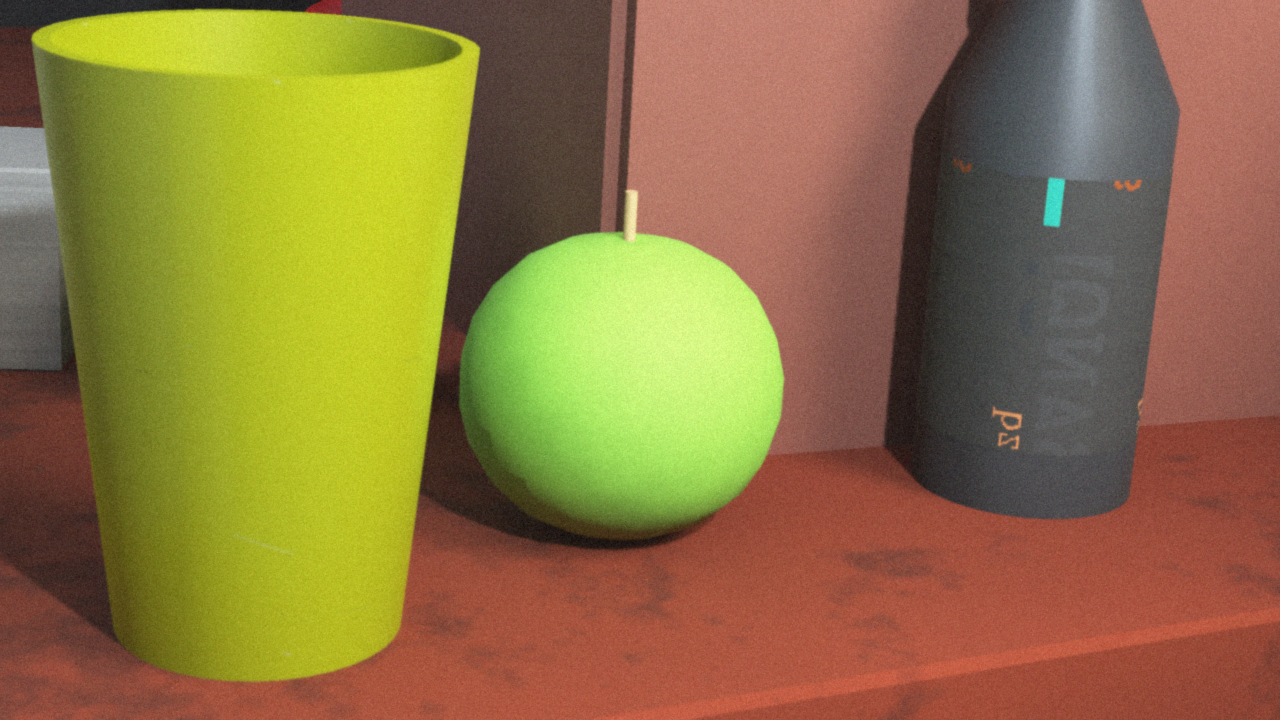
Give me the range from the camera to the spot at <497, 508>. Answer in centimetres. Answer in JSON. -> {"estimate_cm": 44.9}
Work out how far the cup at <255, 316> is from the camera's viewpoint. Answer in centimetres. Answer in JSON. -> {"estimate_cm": 33.6}
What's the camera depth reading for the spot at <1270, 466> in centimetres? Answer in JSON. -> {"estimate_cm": 50.4}
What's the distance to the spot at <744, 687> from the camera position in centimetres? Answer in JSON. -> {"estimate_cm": 37.2}
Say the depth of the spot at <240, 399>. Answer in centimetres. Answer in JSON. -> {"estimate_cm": 34.2}
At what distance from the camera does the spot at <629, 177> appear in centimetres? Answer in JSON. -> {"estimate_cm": 45.8}
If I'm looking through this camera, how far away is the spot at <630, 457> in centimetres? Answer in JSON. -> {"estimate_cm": 40.4}
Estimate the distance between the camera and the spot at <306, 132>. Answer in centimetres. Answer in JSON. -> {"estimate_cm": 32.6}
